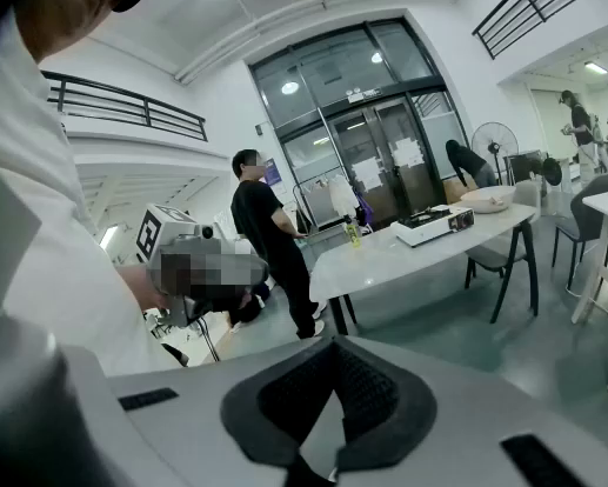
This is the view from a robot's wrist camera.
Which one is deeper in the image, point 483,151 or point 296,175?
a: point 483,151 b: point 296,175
b

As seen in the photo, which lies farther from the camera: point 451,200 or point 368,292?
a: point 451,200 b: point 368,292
a

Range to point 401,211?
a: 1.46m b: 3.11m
b

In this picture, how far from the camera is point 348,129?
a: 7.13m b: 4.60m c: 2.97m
c

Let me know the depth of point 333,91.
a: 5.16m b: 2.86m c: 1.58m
b

